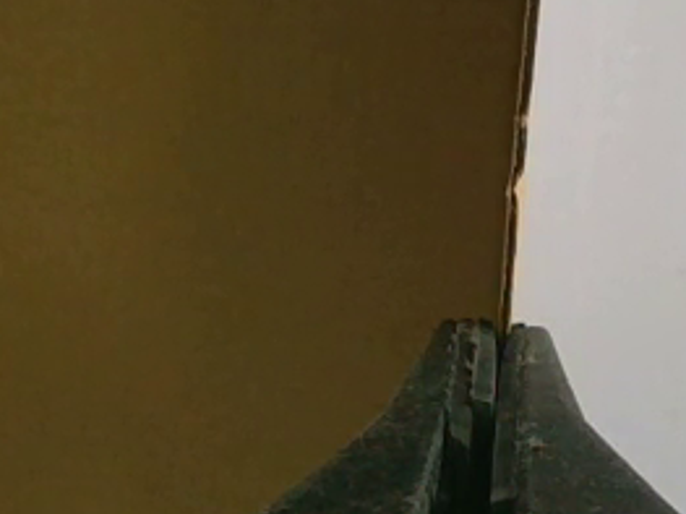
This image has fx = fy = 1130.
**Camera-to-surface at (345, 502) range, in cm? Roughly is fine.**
9 centimetres

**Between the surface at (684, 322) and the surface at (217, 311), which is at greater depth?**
The surface at (684, 322)

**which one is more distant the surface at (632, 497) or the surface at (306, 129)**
The surface at (306, 129)

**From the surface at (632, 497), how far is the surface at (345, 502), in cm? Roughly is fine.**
2 centimetres

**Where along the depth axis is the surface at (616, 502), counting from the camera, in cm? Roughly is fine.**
8 centimetres

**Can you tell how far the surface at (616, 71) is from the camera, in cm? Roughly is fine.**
56 centimetres

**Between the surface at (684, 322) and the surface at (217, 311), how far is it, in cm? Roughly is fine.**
46 centimetres

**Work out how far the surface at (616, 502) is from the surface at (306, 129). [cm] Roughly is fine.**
11 centimetres

